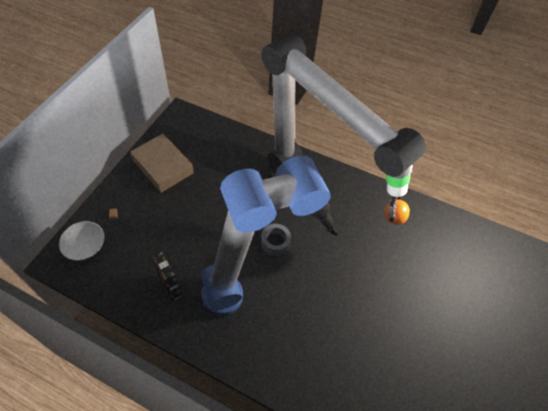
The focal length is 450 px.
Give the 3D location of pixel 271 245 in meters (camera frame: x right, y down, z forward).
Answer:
(-0.011, 0.144, 1.634)

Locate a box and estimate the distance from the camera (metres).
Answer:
(161,162), 1.804 metres

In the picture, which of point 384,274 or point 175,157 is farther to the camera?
point 175,157

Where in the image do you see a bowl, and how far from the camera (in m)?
(81,240), 1.649 m

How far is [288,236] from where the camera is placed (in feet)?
5.443

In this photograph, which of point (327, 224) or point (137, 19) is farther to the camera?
point (137, 19)

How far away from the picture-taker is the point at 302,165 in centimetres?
116.2

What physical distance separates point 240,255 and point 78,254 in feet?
2.360

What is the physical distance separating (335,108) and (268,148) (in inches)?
26.36

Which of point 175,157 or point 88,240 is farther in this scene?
point 175,157

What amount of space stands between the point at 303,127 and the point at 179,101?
1.030 meters

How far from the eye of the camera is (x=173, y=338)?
1.474 m

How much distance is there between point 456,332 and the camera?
1544mm

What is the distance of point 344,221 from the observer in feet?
5.789

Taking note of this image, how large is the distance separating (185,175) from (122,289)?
529 mm

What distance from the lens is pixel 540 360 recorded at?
4.951 ft

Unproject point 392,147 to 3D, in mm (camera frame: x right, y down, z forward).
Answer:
(316, -155, 1210)

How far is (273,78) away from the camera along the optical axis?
4.853 feet

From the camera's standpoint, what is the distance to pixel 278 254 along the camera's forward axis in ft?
5.431
